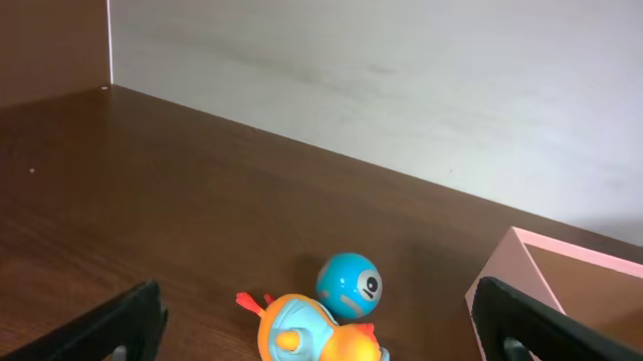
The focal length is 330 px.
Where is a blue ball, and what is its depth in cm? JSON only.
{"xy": [349, 280], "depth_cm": 27.2}
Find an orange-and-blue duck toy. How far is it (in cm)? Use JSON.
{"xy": [302, 336], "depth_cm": 22.0}
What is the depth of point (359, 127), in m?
0.605
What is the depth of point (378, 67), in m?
0.557
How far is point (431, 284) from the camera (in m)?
0.370
